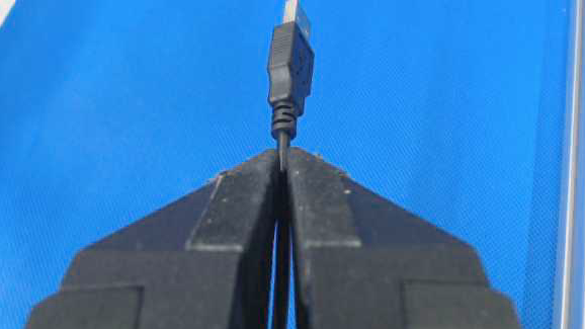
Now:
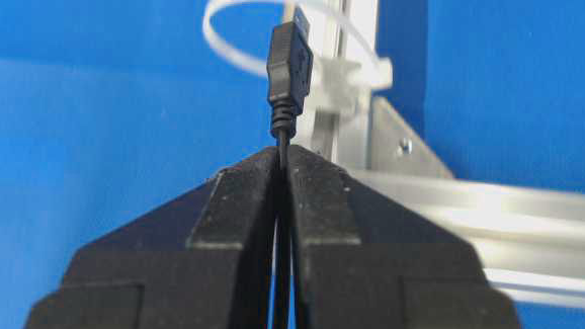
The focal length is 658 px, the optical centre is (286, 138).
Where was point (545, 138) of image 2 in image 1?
out of view
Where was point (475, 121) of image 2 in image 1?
out of view
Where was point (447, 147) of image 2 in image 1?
out of view
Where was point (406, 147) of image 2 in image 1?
out of view
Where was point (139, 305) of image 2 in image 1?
on the gripper
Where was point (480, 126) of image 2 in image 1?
out of view
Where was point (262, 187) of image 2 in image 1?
on the gripper
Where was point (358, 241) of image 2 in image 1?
on the gripper
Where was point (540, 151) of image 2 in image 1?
out of view
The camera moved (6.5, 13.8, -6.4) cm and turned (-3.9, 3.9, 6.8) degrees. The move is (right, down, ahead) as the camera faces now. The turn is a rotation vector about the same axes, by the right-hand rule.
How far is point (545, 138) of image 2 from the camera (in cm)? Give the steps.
Match in image 1: out of view, so can't triangulate
Depth by eye ≈ 24.7 cm
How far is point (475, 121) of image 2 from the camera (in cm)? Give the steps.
Match in image 1: out of view, so can't triangulate
Depth by eye ≈ 25.0 cm
